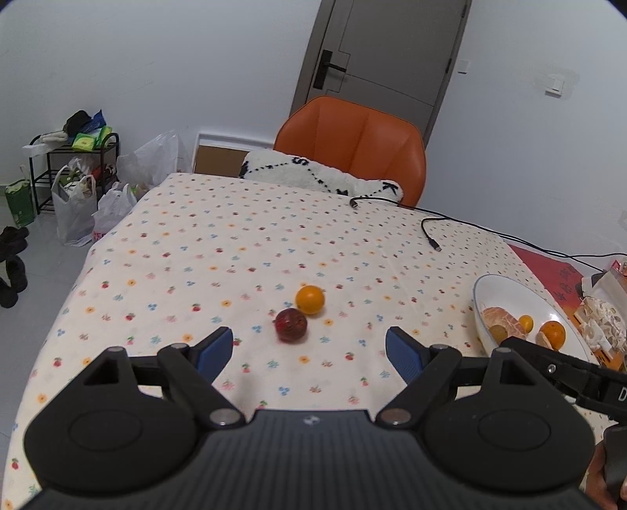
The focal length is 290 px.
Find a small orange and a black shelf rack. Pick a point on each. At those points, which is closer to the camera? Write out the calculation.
Small orange: pixel (310, 298), depth ≈ 24.5 cm
Black shelf rack: pixel (105, 177), depth ≈ 130.8 cm
Compare the depths: 24.5 < 130.8
Closer to the camera: small orange
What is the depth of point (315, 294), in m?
0.247
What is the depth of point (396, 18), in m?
1.188
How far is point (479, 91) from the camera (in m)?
1.193
